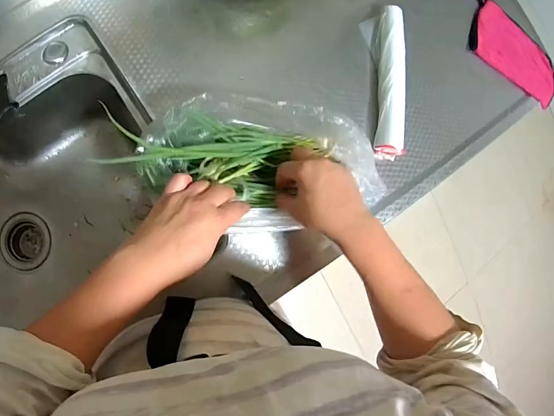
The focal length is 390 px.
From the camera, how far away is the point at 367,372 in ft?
0.799

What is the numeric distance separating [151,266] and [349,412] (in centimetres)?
20.4

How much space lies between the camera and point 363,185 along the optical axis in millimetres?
481

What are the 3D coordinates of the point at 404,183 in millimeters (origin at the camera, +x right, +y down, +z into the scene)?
(199, -42, 585)

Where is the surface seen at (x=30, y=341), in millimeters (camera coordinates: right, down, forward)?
(-190, 100, 245)

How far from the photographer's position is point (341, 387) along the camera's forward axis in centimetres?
22.5

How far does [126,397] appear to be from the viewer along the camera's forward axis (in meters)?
0.211

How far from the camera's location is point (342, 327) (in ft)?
3.826

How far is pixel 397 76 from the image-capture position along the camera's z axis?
1.835 ft

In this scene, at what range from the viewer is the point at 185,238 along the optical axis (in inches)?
13.55

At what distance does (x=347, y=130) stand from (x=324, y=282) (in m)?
1.012

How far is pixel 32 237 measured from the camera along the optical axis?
66.3 centimetres

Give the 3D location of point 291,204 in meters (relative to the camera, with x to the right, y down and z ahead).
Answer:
(0.017, -0.004, 0.449)

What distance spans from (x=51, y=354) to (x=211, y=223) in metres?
0.188

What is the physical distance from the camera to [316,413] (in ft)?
0.684
